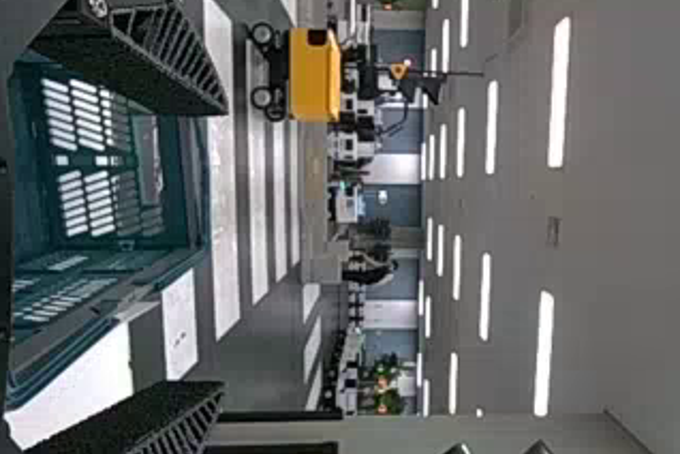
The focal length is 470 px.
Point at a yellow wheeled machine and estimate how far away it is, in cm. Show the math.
Position in the image: (300, 52)
Endpoints: (296, 28), (296, 118)
Size in the image = 118 − 28 = 90 px
Physical size ≈ 73.5 cm
Depth = focal length × physical size ÷ size in the image = 470 × 73.5 ÷ 90 = 383.8 cm
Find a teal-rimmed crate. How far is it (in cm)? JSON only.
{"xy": [112, 191], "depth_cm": 46.1}
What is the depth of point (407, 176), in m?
12.430
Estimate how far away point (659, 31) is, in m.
2.676
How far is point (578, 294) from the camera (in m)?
3.696
